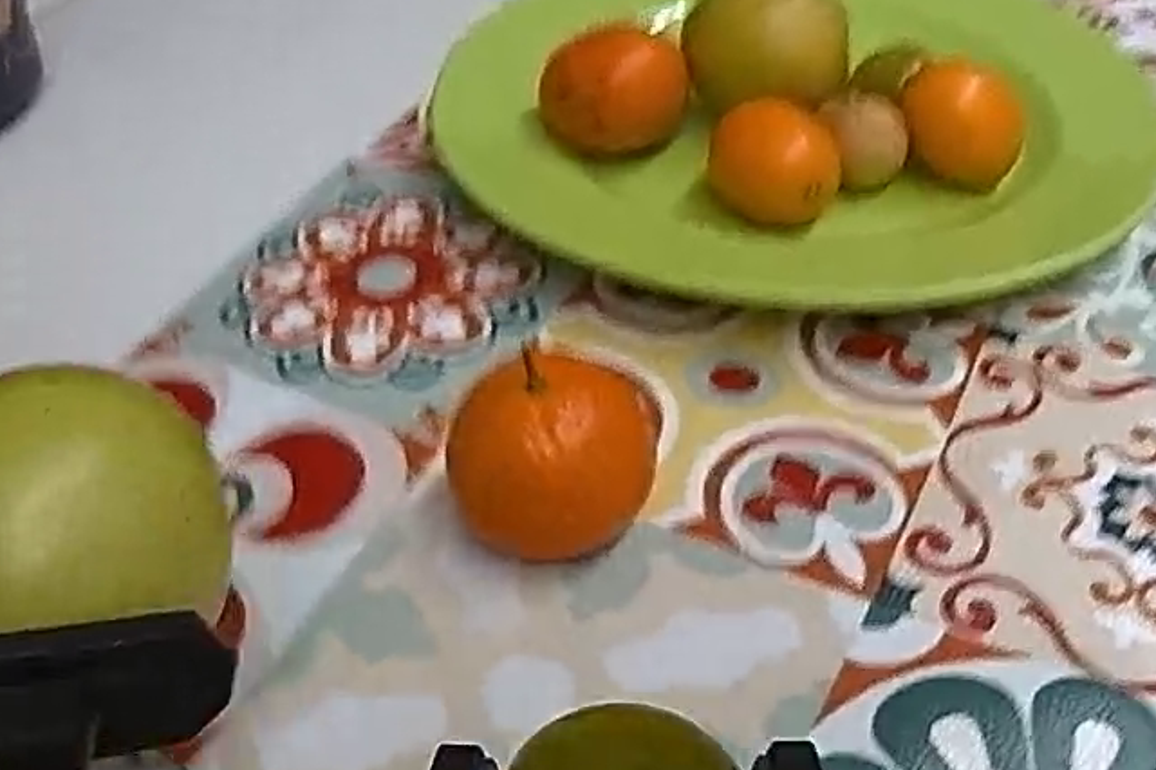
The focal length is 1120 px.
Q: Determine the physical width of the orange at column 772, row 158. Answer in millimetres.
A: About 35 mm
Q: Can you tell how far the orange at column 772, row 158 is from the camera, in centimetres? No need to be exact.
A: About 27 cm
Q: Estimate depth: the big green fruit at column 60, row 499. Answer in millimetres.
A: About 123 mm
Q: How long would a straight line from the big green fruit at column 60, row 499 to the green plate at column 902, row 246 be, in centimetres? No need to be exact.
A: About 21 cm
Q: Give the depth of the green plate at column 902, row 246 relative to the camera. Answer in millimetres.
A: About 266 mm
